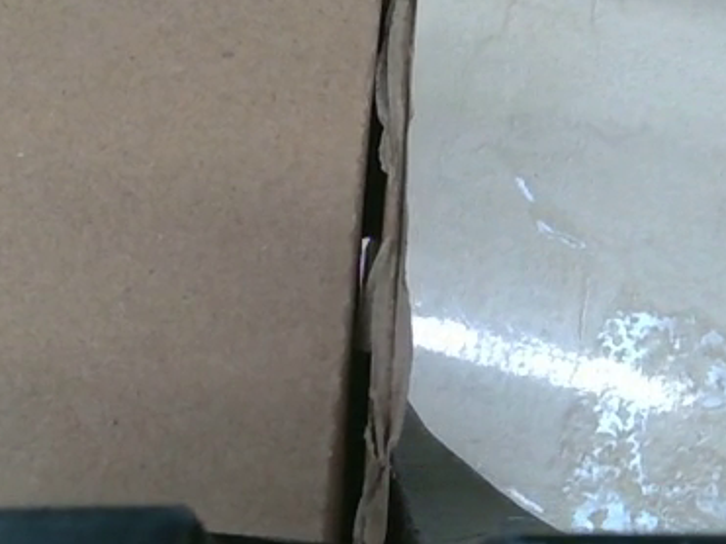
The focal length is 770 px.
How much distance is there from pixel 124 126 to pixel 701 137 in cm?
23.3

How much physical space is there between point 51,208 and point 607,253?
21.3 centimetres

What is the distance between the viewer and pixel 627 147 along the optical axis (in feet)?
0.84

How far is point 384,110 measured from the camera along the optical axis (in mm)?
72

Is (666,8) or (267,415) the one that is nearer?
(267,415)

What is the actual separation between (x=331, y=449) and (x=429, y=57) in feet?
0.72

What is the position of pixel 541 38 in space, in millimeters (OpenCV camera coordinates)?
(60, -79, 262)

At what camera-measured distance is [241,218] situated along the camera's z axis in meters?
0.07

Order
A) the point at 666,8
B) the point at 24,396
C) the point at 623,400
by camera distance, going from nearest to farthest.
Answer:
the point at 24,396, the point at 623,400, the point at 666,8

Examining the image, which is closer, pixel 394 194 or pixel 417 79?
pixel 394 194

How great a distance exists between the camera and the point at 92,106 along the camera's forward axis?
69mm

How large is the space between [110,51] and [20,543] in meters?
0.05

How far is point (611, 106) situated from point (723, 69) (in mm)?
41

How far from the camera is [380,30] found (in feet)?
0.24

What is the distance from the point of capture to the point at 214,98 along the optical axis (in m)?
0.07

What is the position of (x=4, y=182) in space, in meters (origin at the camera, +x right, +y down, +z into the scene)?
(-0.031, -0.008, 0.066)

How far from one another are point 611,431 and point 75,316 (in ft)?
0.69

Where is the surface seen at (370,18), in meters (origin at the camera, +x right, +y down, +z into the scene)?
(0.001, -0.024, 0.074)

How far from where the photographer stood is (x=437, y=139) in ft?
0.84

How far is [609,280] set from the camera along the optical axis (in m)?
0.25

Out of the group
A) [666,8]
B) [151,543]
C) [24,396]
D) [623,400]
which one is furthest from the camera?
[666,8]

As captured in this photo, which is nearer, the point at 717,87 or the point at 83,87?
the point at 83,87

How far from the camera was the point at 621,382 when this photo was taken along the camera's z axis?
0.24 m
